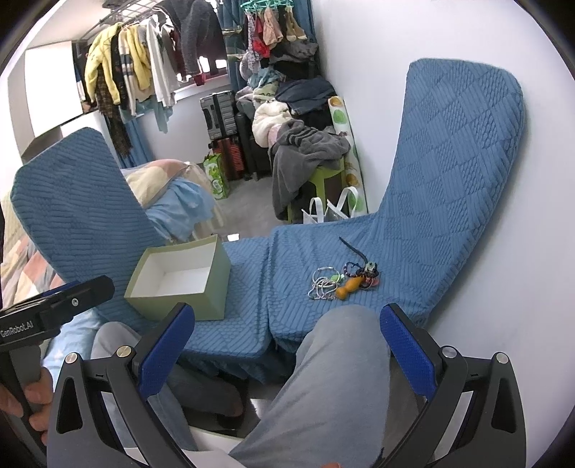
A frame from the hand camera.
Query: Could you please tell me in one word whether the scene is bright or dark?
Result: Bright
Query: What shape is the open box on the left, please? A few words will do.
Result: Rectangular, with an open top
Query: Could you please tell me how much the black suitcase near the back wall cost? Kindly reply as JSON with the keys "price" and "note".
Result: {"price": null, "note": "The price can't be determined from the photo."}
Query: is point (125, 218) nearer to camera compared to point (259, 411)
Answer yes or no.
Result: Yes
